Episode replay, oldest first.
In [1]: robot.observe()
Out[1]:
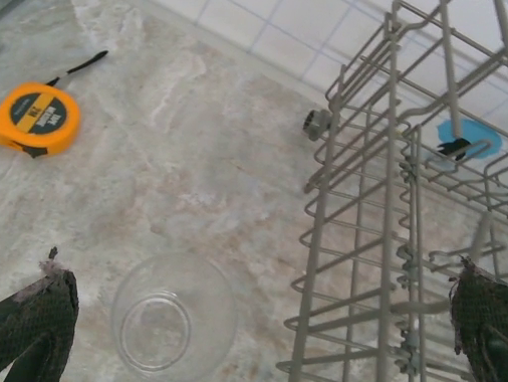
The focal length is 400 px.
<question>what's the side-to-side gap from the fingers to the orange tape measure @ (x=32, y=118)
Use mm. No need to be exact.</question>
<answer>185 millimeters left</answer>
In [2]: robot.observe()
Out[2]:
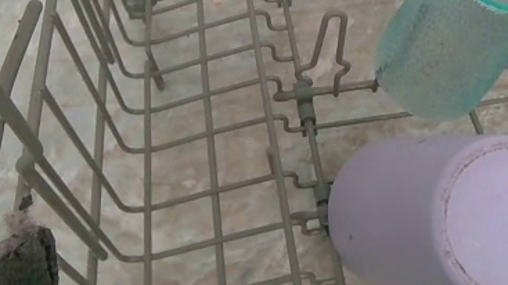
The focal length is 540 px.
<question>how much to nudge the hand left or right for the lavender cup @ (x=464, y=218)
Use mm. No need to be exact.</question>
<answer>51 millimeters right</answer>
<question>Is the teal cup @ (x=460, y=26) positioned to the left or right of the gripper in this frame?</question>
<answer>right</answer>
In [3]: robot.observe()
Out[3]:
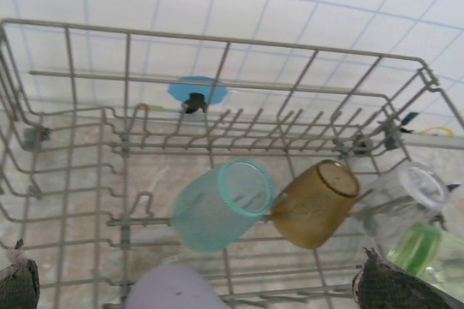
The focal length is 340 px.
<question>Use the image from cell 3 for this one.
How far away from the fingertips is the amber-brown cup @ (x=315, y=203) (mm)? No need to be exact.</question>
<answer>264 millimeters</answer>
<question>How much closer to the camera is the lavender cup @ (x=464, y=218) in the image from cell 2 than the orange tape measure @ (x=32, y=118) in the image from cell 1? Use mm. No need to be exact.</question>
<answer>127 millimeters</answer>
